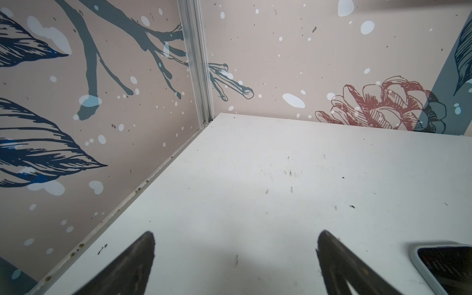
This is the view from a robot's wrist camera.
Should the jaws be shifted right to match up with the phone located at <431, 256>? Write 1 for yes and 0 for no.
1
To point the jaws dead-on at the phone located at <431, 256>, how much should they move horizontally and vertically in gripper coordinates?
right: 209 mm, down: 90 mm
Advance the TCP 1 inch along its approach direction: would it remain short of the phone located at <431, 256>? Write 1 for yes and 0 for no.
1
